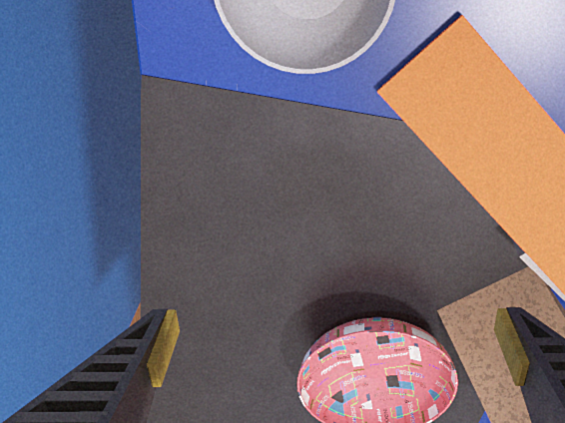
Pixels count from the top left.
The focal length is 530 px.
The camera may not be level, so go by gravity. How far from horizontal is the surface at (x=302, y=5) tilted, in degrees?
1

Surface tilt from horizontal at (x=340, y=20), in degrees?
42

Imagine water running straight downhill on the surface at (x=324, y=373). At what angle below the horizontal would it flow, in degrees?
35

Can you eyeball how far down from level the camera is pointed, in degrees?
55

